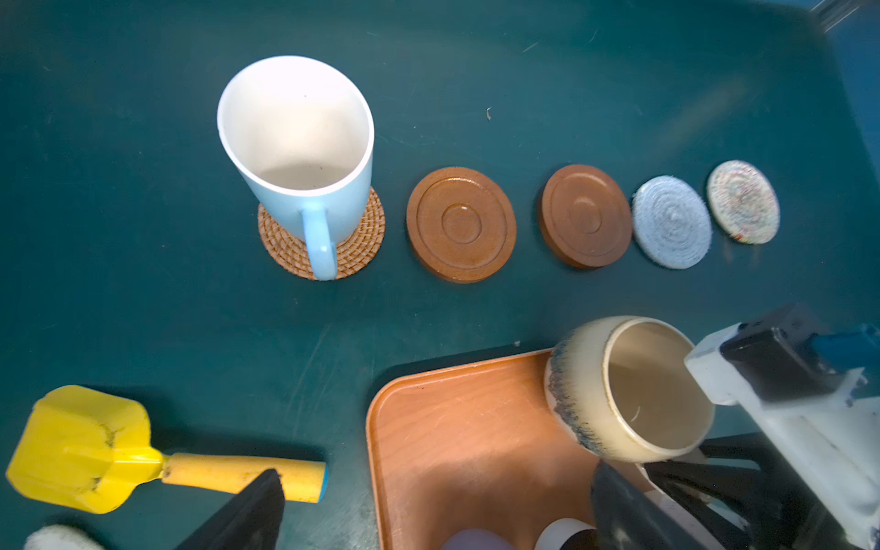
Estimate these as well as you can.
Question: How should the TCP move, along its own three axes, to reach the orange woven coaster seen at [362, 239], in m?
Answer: 0.061m to the left, 0.011m up, 0.208m forward

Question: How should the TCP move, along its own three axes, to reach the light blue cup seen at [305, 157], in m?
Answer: 0.096m to the left, 0.074m up, 0.199m forward

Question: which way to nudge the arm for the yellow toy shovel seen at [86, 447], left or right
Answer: left

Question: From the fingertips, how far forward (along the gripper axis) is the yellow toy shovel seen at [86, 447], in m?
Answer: 0.078m

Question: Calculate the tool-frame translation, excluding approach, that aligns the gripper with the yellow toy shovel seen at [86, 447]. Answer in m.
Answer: 0.220m to the left, 0.076m down

